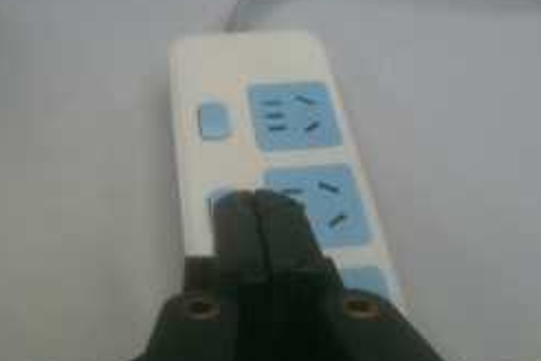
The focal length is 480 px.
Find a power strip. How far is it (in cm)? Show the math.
Pixel: (265, 137)
Opposite edges: (181, 184), (361, 168)
Size in pixels = sqrt((361 - 181)^2 + (184 - 168)^2) = 181 px
True size: about 6.9 cm
Depth = focal length * true size / size in pixels = 480 * 6.9 / 181 = 18.3 cm
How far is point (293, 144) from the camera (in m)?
0.187
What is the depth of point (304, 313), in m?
0.082
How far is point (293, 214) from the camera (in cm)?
10.9
